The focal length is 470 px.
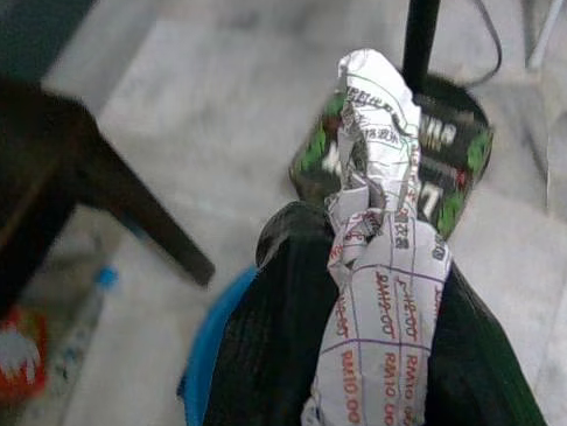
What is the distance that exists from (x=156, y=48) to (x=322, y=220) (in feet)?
3.09

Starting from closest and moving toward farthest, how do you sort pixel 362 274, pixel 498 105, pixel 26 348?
pixel 362 274, pixel 26 348, pixel 498 105

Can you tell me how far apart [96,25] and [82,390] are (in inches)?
27.35

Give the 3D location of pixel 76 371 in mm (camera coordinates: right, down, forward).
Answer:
(-300, 229, 715)

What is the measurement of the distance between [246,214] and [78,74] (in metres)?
0.45

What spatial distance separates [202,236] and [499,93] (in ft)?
1.86

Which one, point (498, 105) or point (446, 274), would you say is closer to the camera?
point (446, 274)

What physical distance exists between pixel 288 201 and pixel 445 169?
0.879 feet

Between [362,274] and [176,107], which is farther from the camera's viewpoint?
[176,107]

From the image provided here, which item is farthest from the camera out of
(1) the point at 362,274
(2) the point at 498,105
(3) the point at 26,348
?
(2) the point at 498,105

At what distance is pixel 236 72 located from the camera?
88.4cm

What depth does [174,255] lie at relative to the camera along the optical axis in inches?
24.17

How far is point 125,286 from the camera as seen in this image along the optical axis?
2.491ft

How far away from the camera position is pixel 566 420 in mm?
609

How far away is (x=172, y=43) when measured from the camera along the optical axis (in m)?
0.93

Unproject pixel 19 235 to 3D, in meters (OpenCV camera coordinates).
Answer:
(-0.189, 0.016, 0.349)

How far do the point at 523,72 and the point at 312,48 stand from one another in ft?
1.27

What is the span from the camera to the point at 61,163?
0.36 m

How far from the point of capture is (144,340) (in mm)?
725

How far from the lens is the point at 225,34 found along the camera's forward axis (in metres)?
0.92

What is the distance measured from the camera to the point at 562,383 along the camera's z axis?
62.5cm

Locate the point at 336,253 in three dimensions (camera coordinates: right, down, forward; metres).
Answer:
(0.008, 0.006, 0.068)

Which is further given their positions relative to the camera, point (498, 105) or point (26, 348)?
point (498, 105)
